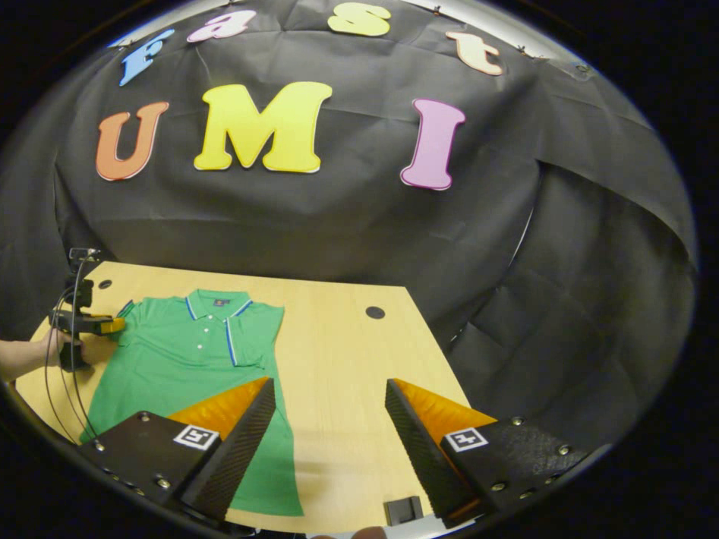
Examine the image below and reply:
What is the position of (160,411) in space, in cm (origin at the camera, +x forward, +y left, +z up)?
(23.2, 32.6, -27.5)

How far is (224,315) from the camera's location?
507 millimetres

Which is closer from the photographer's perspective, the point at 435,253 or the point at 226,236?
the point at 226,236

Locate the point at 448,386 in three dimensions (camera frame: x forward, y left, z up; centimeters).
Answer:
(43.4, -19.4, -27.3)

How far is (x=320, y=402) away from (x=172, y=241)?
0.67 meters

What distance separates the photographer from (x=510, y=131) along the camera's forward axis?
544 millimetres

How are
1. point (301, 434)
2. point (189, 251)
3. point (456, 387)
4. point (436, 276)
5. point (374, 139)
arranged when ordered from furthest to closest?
point (436, 276) → point (189, 251) → point (374, 139) → point (456, 387) → point (301, 434)

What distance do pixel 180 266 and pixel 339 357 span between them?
607 millimetres

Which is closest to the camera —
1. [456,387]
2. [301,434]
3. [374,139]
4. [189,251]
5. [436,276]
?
[301,434]

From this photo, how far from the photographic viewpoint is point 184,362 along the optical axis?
352 millimetres

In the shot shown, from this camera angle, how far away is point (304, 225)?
0.65 metres

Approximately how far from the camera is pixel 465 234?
71.8 centimetres

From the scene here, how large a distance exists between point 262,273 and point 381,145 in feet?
1.80

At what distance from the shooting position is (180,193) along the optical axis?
0.52m

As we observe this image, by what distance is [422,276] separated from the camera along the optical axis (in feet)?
2.58

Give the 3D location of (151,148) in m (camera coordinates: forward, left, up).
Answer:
(0.421, 0.591, 0.418)

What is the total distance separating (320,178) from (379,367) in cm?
53.2

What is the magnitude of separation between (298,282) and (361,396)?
436 millimetres

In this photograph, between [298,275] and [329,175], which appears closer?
[329,175]

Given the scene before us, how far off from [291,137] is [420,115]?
35.4 cm

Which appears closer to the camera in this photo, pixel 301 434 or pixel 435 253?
pixel 301 434

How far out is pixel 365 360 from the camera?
1.575 feet

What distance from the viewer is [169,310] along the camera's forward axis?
459 mm
